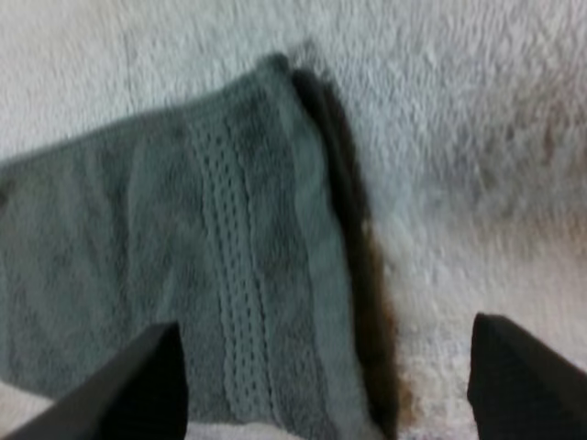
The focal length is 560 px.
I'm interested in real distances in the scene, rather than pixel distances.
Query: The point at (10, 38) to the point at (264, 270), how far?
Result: In the real scene, the point at (10, 38) and the point at (264, 270) are separated by 22.9 cm, point to point.
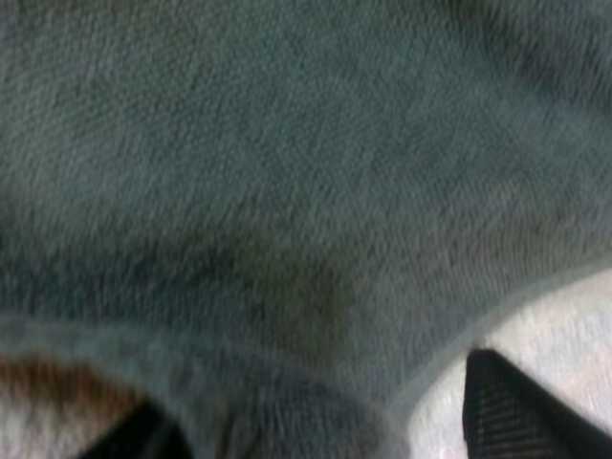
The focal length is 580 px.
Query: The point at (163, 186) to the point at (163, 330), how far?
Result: In the real scene, the point at (163, 186) and the point at (163, 330) are separated by 3.0 cm, point to point.
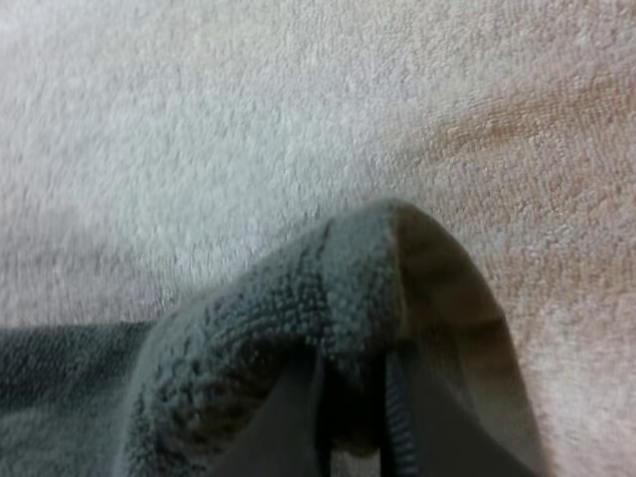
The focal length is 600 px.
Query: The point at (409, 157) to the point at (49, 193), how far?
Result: In the real scene, the point at (409, 157) and the point at (49, 193) are separated by 19.0 cm, point to point.
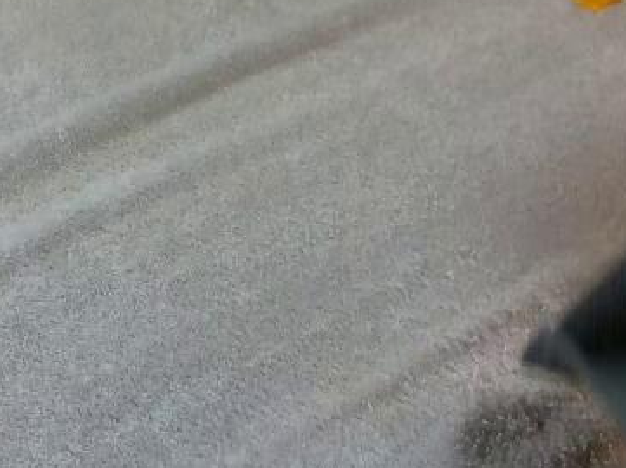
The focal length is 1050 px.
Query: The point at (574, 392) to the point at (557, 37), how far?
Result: In the real scene, the point at (574, 392) and the point at (557, 37) are separated by 29.1 cm, point to point.
